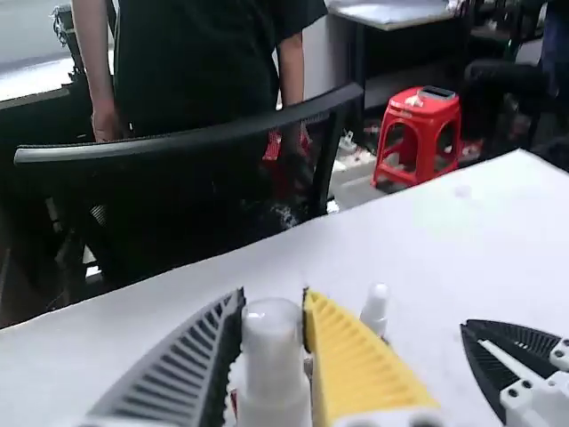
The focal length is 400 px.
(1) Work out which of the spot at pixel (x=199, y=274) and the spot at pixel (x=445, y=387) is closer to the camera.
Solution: spot at pixel (x=445, y=387)
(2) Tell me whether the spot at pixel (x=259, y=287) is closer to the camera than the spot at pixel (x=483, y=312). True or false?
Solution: false
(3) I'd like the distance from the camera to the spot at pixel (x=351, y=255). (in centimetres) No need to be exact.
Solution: 56
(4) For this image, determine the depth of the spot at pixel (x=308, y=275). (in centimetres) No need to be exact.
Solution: 54
